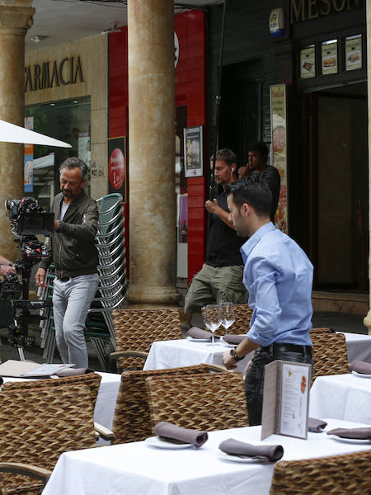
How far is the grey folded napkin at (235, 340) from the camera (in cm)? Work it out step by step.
Opposite edges: (221, 337), (245, 338)
Real size ≈ 16.3 cm
Size in pixels = √((245 − 221)² + (338 − 337)²) = 24 px
Focal length ≈ 1780 px
Depth = focal length × real size ÷ size in pixels = 1780 × 16.3 ÷ 24 = 1208.9 cm
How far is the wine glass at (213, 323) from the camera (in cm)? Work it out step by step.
Opposite edges: (212, 304), (212, 343)
Real size ≈ 24.6 cm
Size in pixels = 343 − 304 = 39 px
Depth = focal length × real size ÷ size in pixels = 1780 × 24.6 ÷ 39 = 1122.8 cm
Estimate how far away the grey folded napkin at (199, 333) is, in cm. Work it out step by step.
Opposite edges: (187, 330), (211, 338)
Real size ≈ 17.5 cm
Size in pixels = √((211 − 187)² + (338 − 330)²) = 25 px
Depth = focal length × real size ÷ size in pixels = 1780 × 17.5 ÷ 25 = 1246.0 cm
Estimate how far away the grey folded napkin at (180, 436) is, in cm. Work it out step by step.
Opposite edges: (153, 427), (206, 441)
Real size ≈ 20.0 cm
Size in pixels = √((206 − 153)² + (441 − 427)²) = 55 px
Depth = focal length × real size ÷ size in pixels = 1780 × 20.0 ÷ 55 = 647.3 cm
